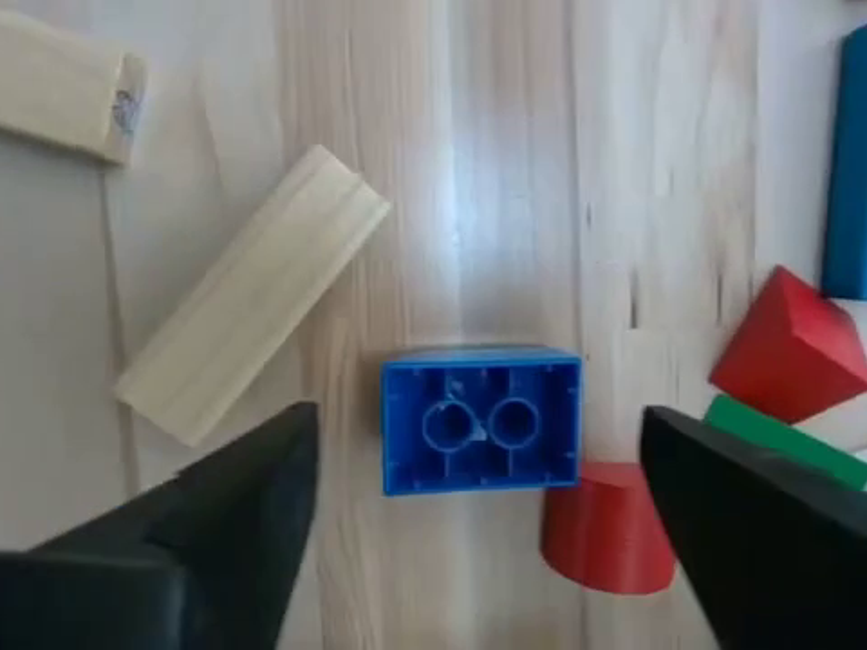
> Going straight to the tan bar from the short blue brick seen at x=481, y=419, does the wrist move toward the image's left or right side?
Left.
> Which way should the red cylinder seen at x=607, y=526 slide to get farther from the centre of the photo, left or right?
Right.
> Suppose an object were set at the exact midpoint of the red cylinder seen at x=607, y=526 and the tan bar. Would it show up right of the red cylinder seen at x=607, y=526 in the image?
No.
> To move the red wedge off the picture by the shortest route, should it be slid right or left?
Right.
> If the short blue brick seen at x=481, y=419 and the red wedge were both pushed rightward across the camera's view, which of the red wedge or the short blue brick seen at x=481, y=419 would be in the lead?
The red wedge.
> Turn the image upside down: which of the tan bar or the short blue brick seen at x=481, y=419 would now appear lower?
The tan bar.
